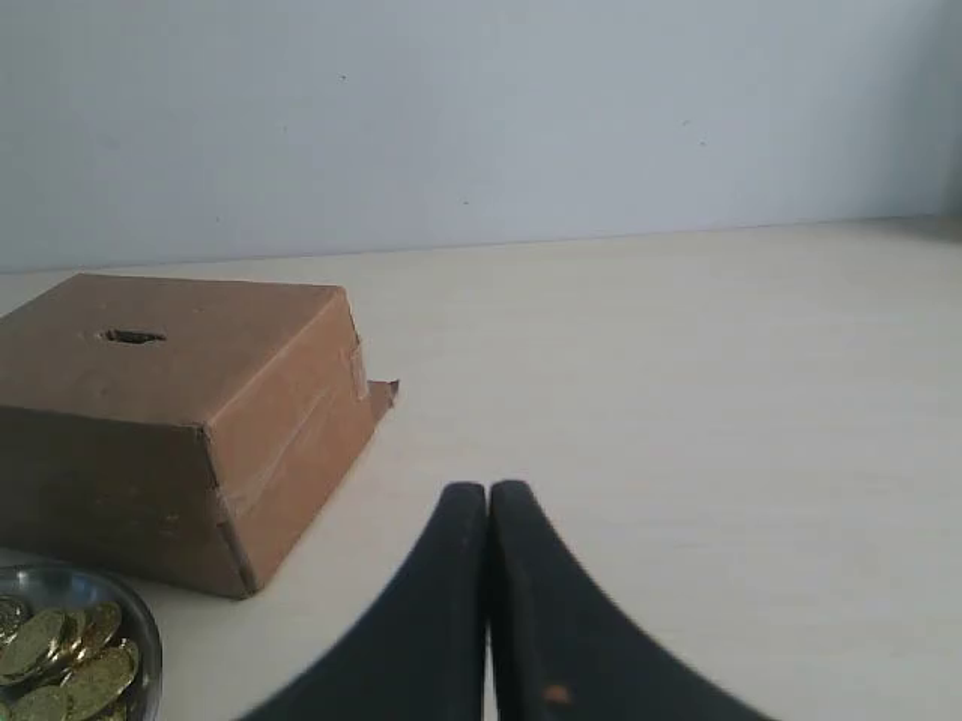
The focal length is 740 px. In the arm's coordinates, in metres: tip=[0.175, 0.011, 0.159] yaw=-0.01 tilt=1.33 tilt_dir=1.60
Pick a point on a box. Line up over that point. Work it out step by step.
Box: pixel (181, 434)
Spot straight below the gripper: below the picture
Gap right in the picture ≈ -0.137 m
Gap up in the picture ≈ 0.153 m
Picture right, in the arm's axes = (cos(yaw), sin(yaw)) = (cos(-0.01), sin(-0.01)) = (1.000, -0.010)
Picture up, in the arm's axes = (-sin(yaw), cos(yaw)) = (0.010, 1.000)
Move = gap right * picture right + gap up * picture up = -0.137 * (1.000, -0.010) + 0.153 * (0.010, 1.000) = (-0.135, 0.154) m
Target = tip + move = (0.175, 0.011) + (-0.135, 0.154) = (0.040, 0.165) m
Length of the move = sqrt((-0.135)^2 + 0.154^2) = 0.205 m
Already lined up (within 0.02 m)? 0.205 >= 0.02, so no
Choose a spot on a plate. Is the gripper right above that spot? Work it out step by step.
Plate: pixel (133, 615)
Spot straight below the gripper: below the picture
Gap right in the picture ≈ -0.177 m
Gap up in the picture ≈ 0.126 m
Picture right, in the arm's axes = (cos(yaw), sin(yaw)) = (cos(-0.01), sin(-0.01)) = (1.000, -0.010)
Picture up, in the arm's axes = (-sin(yaw), cos(yaw)) = (0.010, 1.000)
Move = gap right * picture right + gap up * picture up = -0.177 * (1.000, -0.010) + 0.126 * (0.010, 1.000) = (-0.176, 0.128) m
Target = tip + move = (0.175, 0.011) + (-0.176, 0.128) = (-0.001, 0.139) m
Length of the move = sqrt((-0.176)^2 + 0.128^2) = 0.218 m
Lined up (within 0.02 m)? 0.218 >= 0.02, so no
